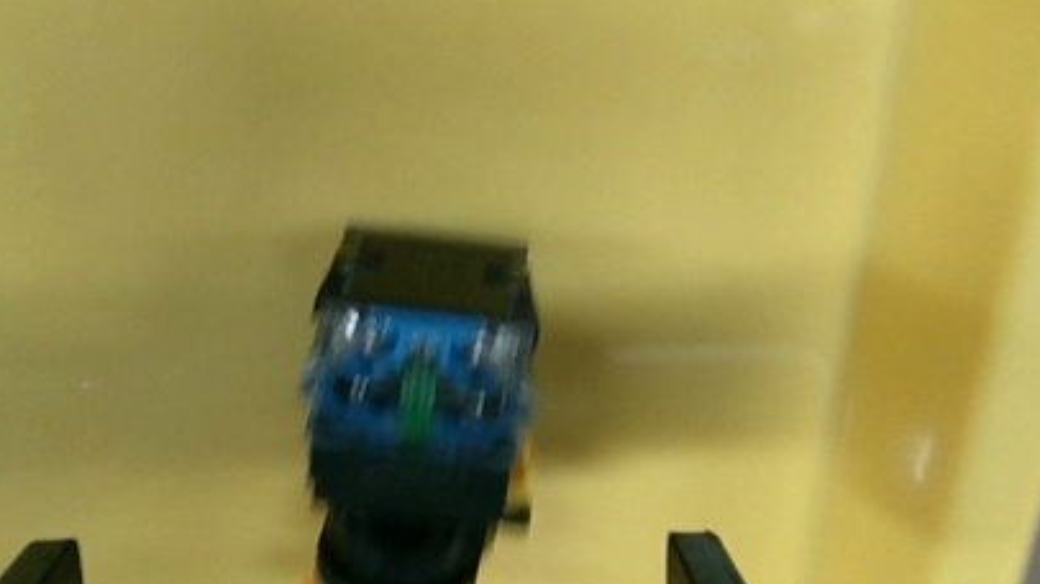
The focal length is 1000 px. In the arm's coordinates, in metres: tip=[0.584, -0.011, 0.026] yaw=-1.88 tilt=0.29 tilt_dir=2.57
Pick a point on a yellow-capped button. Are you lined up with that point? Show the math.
Yellow-capped button: at (416, 423)
Where the gripper would land: (377, 549)
Offset right in the picture ~ 0.007 m
Offset up in the picture ~ 0.025 m
Picture right, in the arm's axes = (cos(yaw), sin(yaw)) = (cos(-1.88), sin(-1.88)) = (-0.304, -0.953)
Picture up, in the arm's axes = (-sin(yaw), cos(yaw)) = (0.953, -0.304)
Move = offset right * picture right + offset up * picture up = 0.007 * (-0.304, -0.953) + 0.025 * (0.953, -0.304) = (0.022, -0.014) m
New position = tip + move = (0.584, -0.011) + (0.022, -0.014) = (0.606, -0.025) m
Length of the move = sqrt(0.022**2 + (-0.014)**2) = 0.026 m
Lined up (within 0.02 m)? 0.026 >= 0.02, so no
